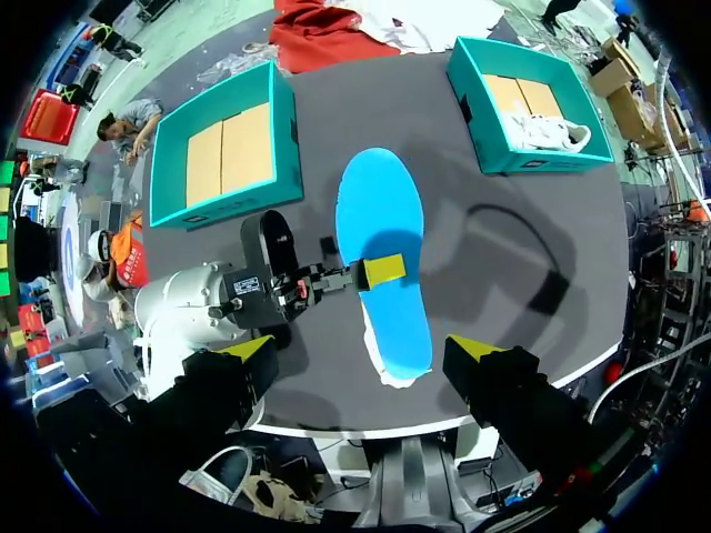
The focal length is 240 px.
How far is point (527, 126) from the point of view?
0.347 metres

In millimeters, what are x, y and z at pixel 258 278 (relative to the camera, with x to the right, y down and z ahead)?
(-93, 20, 204)

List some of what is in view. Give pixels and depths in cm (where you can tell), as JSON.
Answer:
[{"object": "insole", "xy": [381, 205], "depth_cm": 22.7}, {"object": "shoe", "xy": [389, 374]}]

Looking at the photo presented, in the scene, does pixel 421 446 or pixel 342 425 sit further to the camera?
pixel 421 446

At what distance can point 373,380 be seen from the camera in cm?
50.2

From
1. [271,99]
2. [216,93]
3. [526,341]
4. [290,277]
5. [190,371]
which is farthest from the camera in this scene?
[526,341]

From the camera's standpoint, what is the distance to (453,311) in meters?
0.474

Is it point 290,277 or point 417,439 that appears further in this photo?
point 417,439

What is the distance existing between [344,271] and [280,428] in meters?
0.653

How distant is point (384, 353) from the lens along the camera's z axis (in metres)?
0.237

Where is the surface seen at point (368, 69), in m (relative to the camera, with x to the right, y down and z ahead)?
(0.025, -0.474, 0.461)

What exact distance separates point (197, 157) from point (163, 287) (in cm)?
48.8

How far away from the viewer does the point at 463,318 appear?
472mm

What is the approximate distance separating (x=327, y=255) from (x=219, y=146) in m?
0.425

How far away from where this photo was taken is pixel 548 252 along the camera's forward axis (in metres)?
0.439

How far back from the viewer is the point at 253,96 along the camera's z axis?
44.2 centimetres

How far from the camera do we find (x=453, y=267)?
0.469m

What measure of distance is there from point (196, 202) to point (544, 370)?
1080mm
